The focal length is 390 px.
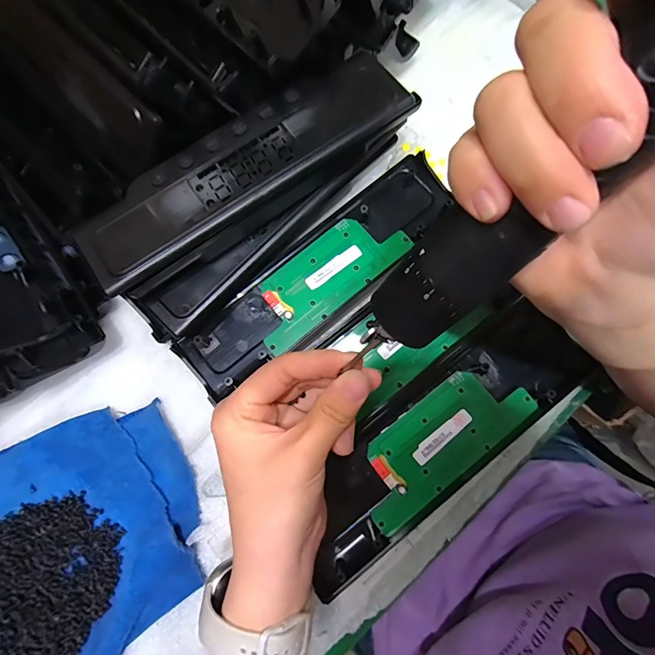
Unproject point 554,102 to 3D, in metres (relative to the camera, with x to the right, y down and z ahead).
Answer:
(0.058, -0.058, 0.099)

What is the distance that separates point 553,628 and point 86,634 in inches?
11.45

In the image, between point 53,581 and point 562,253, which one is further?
point 53,581

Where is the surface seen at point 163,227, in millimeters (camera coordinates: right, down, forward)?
(-107, -66, 252)

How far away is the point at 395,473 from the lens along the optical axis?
0.858 feet

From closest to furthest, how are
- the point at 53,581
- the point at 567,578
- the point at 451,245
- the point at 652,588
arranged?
the point at 451,245 → the point at 652,588 → the point at 567,578 → the point at 53,581

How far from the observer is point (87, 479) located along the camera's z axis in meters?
0.28

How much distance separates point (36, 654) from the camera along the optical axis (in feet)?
0.80

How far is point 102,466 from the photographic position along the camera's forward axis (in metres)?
0.28

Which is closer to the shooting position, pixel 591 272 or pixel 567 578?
pixel 591 272

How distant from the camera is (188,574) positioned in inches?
10.19

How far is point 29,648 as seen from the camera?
245 millimetres

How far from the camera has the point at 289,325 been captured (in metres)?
0.29

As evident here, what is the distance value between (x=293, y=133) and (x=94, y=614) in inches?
13.67

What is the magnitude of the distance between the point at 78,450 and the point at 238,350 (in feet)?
0.44

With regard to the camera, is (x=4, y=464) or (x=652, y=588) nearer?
(x=652, y=588)

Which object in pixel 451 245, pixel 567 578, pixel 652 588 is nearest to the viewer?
pixel 451 245

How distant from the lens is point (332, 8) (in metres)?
0.26

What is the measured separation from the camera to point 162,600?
255 millimetres

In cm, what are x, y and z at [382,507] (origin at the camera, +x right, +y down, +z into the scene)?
(3.7, 12.1, 26.0)

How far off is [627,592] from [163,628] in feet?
0.91

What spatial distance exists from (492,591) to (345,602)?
11.0cm

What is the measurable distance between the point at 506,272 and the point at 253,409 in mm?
138
